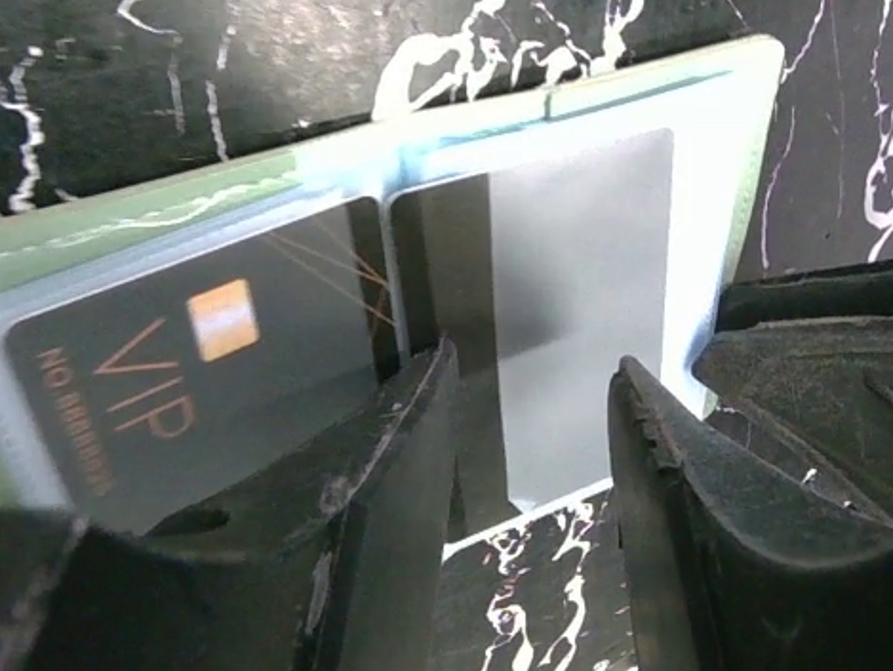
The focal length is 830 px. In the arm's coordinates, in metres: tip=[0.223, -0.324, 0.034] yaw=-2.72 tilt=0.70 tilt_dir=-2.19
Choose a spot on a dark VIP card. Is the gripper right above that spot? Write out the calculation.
Dark VIP card: pixel (193, 368)
Spot straight below the gripper: (506, 347)
Offset right in the image ≈ -0.053 m
Offset up in the image ≈ 0.018 m (as if seen from straight overhead; perspective puts the point's pixel below the landing spot)
Image right, in the arm's axes = (cos(yaw), sin(yaw)) = (cos(-2.72), sin(-2.72)) = (-0.912, -0.409)
Image up, in the arm's axes = (-sin(yaw), cos(yaw)) = (0.409, -0.912)
Move = offset right × image right + offset up × image up = -0.053 × (-0.912, -0.409) + 0.018 × (0.409, -0.912) = (0.056, 0.005) m
Goal = tip + move = (0.223, -0.324) + (0.056, 0.005) = (0.279, -0.319) m
Length of the move = √(0.056² + 0.005²) = 0.056 m
Lined up (within 0.02 m)? 0.056 ≥ 0.02, so no
